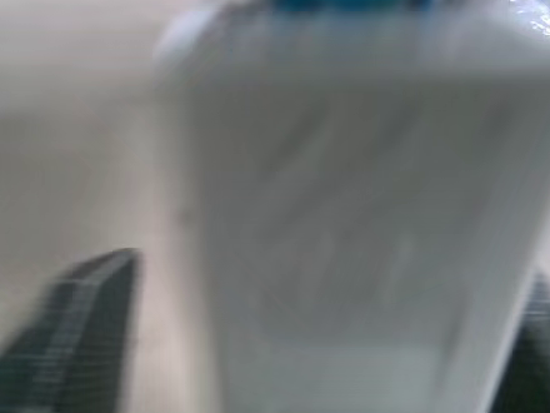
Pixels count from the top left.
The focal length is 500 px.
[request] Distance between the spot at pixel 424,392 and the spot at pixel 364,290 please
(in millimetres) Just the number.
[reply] 19
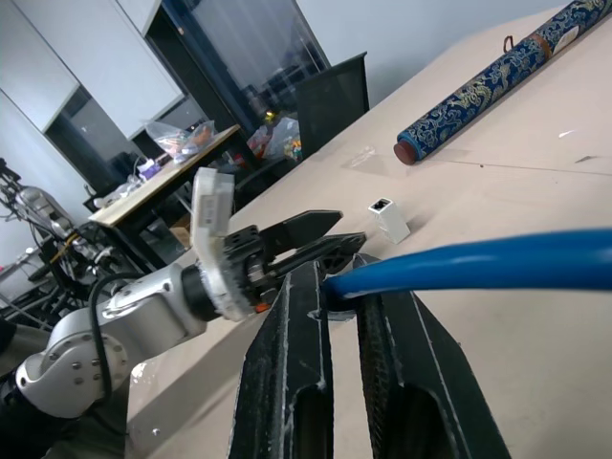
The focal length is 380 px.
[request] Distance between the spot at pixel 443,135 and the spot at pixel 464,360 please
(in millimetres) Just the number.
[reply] 384
